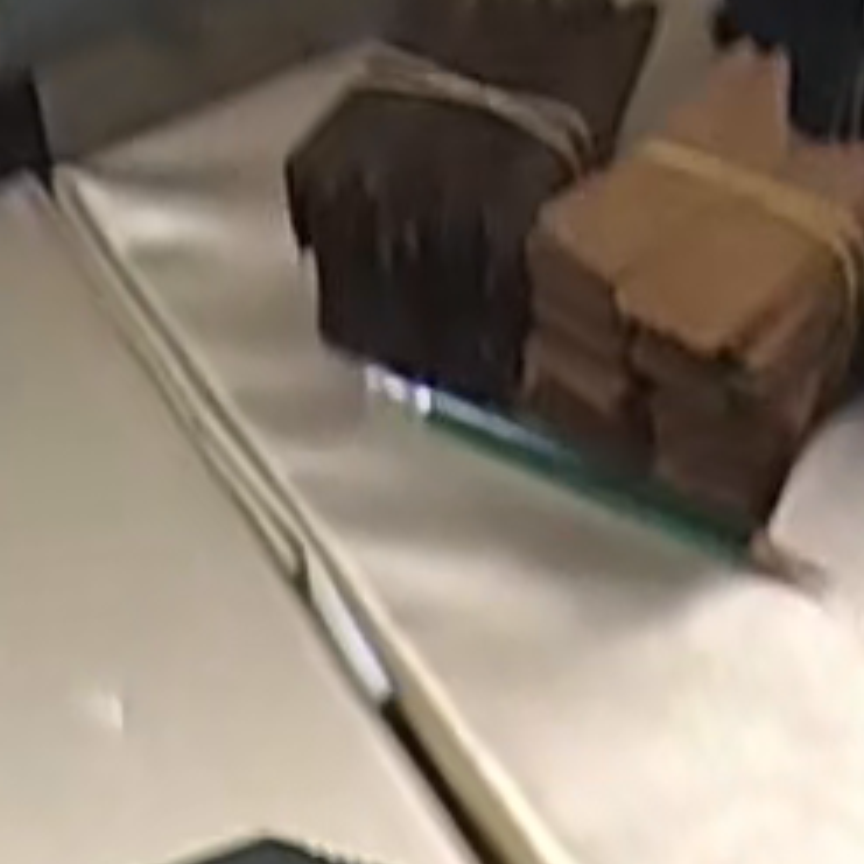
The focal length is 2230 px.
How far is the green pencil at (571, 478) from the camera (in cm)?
46.3
